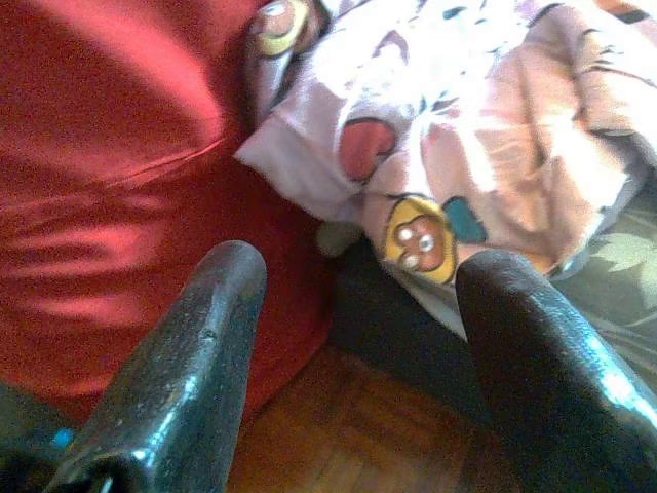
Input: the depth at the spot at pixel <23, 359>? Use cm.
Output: 31.9cm
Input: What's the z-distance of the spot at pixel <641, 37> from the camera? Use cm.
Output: 35.0cm
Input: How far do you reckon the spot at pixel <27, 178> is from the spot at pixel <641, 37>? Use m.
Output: 0.470m
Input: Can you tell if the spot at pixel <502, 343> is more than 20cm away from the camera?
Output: No
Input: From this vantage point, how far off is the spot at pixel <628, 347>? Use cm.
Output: 36.9cm
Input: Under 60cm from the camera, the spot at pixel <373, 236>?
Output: Yes
